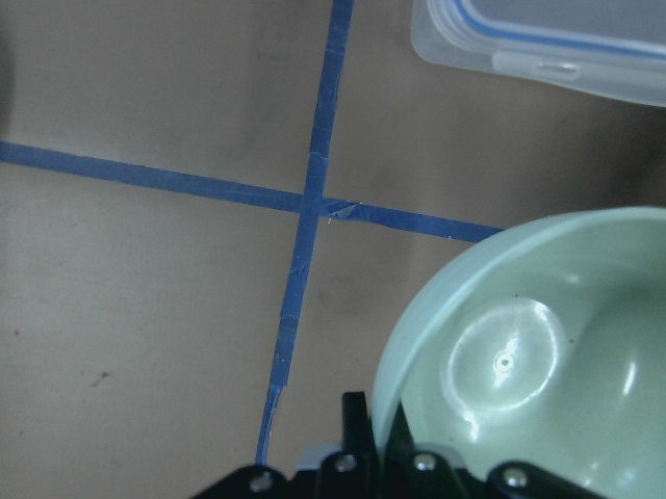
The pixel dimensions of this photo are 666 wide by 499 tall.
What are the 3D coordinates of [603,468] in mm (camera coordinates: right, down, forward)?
(99, 81, 179)

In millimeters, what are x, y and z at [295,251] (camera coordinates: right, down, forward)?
(-22, 1, 259)

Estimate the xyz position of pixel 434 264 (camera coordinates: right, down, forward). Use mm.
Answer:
(54, 8, 266)

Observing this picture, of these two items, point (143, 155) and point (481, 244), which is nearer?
point (481, 244)

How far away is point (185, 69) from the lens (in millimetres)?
240

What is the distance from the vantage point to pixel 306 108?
24.7 centimetres

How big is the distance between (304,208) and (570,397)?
5.92 inches

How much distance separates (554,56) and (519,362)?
11.7cm

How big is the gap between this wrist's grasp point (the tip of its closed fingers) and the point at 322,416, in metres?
0.124

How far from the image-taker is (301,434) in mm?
278

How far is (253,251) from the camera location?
0.258m

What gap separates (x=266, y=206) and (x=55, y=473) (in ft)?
0.637

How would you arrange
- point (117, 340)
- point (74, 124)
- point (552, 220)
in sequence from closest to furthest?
point (552, 220), point (74, 124), point (117, 340)

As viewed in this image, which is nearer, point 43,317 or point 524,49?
point 524,49

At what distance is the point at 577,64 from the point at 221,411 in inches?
9.48

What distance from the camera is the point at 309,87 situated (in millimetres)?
246

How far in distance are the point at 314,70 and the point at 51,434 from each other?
244mm

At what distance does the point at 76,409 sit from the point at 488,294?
22.9cm

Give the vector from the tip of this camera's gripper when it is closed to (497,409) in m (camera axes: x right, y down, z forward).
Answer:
(0.053, 0.006, 0.033)

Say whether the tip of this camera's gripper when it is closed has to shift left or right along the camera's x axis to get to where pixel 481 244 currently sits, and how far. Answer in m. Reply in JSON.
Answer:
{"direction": "right", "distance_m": 0.036}

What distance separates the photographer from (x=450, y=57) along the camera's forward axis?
0.224 metres

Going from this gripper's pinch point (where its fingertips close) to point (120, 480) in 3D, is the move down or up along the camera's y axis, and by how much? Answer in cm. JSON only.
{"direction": "down", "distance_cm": 7.5}

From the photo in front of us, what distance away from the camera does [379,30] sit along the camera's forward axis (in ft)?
0.797

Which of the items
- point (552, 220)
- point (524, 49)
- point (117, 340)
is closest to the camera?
point (552, 220)

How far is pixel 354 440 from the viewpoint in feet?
0.419

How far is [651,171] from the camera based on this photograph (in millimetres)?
265

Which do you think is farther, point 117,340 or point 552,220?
point 117,340
